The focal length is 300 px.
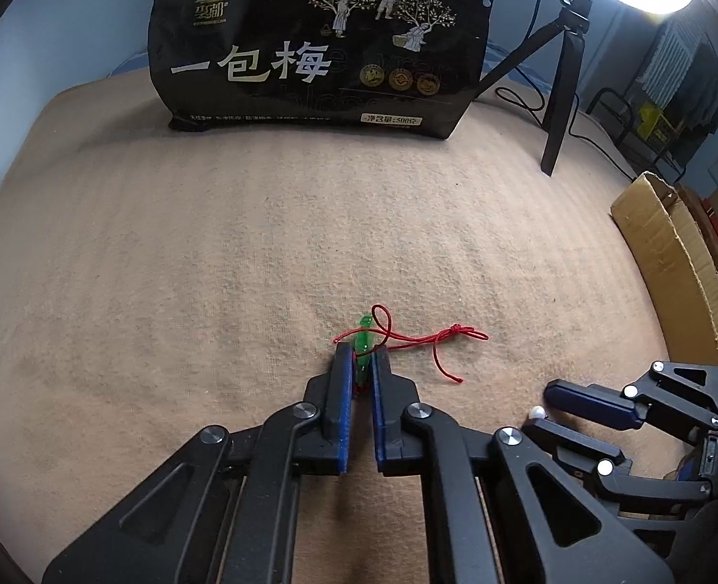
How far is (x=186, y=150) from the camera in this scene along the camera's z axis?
162 mm

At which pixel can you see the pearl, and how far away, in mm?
[538, 413], 116 mm

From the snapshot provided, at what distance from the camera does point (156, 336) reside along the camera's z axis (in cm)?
10.8

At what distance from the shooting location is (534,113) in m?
0.307

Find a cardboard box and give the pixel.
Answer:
[673, 268]

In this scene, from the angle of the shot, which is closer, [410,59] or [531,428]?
[531,428]

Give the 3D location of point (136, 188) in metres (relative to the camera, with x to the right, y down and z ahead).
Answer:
(-0.143, -0.064, 0.141)

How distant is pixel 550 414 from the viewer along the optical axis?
120 millimetres

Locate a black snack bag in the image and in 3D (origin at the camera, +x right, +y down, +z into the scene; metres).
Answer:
(318, 57), at (-0.026, -0.153, 0.148)

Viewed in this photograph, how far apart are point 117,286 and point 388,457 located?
145mm

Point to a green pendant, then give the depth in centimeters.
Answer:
(364,340), 12.5 centimeters

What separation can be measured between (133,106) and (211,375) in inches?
10.97

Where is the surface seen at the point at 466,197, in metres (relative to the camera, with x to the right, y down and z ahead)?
(0.072, -0.062, 0.180)

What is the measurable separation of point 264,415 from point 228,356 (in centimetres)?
2.9

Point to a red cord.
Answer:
[434, 342]

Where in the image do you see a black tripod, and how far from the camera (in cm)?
(563, 86), 17.9 cm

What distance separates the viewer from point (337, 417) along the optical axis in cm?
7.9

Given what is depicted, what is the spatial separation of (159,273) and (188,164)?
83 millimetres

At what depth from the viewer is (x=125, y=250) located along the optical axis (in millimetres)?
122

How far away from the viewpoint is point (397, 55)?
150 mm

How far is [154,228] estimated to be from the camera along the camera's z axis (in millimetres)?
132

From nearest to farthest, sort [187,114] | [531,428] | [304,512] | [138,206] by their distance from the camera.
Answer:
[304,512] → [531,428] → [138,206] → [187,114]

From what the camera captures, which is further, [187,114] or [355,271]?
[187,114]
